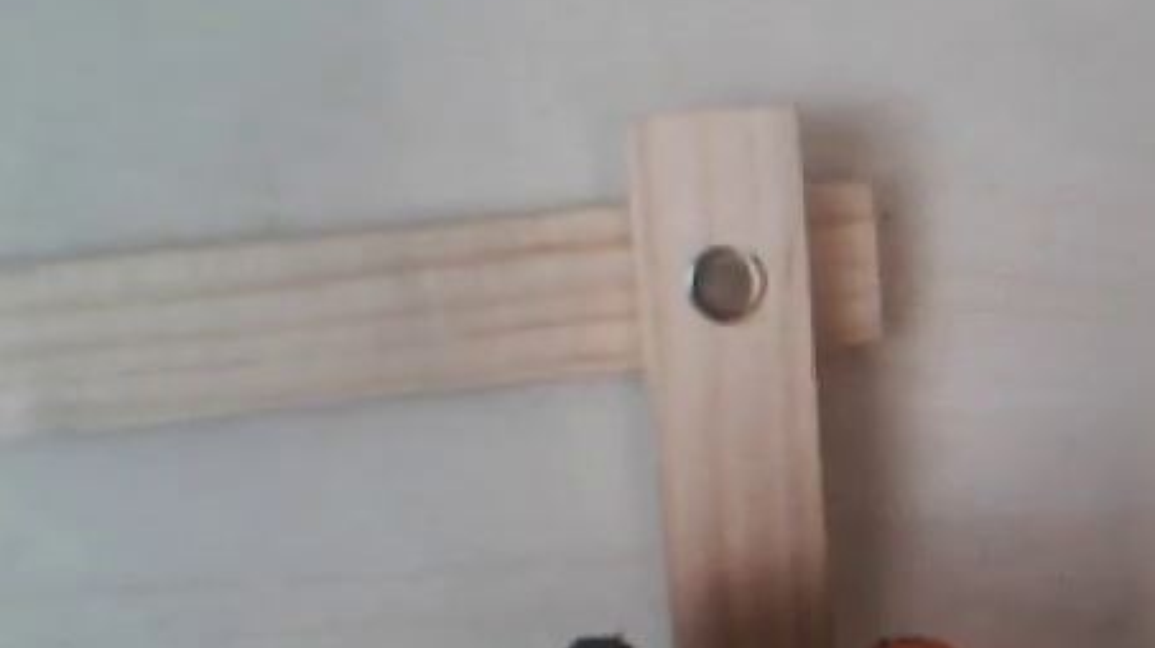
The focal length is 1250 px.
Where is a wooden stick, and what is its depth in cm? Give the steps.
Position in the image: (167, 335)
Endpoints: (282, 242), (300, 407)
Size in the image = sqrt((300 - 282)^2 + (407 - 242)^2) = 166 px
Physical size: about 1.8 cm
Depth = focal length * physical size / size in the image = 1250 * 1.8 / 166 = 13.6 cm
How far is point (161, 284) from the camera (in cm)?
13.5
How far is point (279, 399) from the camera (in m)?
0.135
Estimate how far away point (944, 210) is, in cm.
14.7
